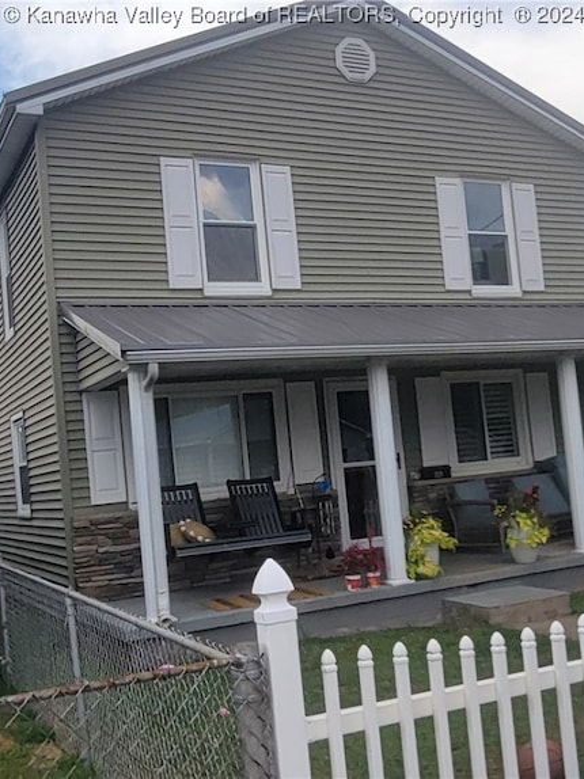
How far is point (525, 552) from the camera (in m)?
8.750
